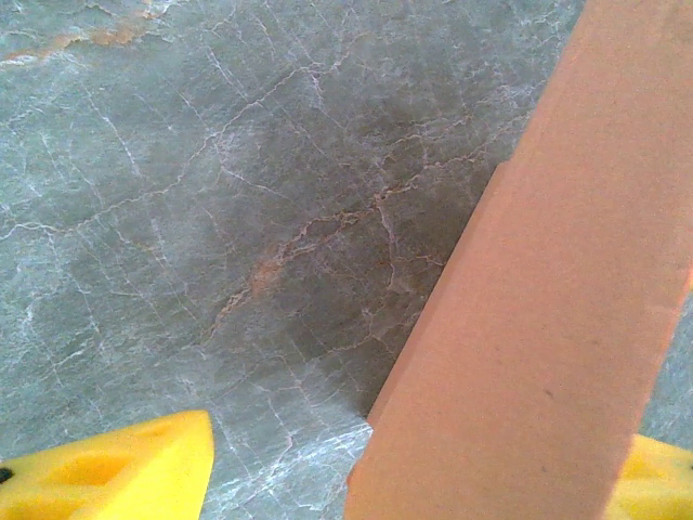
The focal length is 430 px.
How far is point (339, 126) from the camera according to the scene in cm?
18.5

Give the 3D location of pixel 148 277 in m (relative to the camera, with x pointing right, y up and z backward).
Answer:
(-0.070, -0.006, -0.156)

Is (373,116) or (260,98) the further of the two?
(373,116)

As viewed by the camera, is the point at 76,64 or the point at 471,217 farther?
the point at 471,217

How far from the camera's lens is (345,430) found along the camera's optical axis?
198 mm

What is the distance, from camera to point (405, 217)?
20.4 cm

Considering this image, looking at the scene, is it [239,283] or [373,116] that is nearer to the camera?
[239,283]

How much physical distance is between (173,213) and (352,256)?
0.254ft

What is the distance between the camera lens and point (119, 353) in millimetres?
153

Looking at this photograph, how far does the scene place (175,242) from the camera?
0.16m

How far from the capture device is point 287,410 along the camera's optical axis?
18.4 cm

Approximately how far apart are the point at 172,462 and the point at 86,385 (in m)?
0.10

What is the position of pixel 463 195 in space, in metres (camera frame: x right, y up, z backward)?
(0.063, 0.034, -0.219)

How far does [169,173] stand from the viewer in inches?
6.13

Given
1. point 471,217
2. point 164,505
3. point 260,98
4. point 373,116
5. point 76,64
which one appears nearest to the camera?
point 164,505

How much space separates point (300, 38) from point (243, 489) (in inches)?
7.45

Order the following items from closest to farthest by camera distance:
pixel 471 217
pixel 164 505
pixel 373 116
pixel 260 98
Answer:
pixel 164 505 → pixel 260 98 → pixel 373 116 → pixel 471 217

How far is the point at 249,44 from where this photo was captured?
165 millimetres

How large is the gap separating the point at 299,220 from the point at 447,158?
85mm

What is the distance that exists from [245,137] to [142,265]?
6.3 cm

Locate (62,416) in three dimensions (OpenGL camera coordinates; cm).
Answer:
(-9.7, -5.4, -14.6)

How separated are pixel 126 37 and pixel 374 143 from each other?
10.4 centimetres

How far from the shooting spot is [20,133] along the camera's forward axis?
13.5 cm
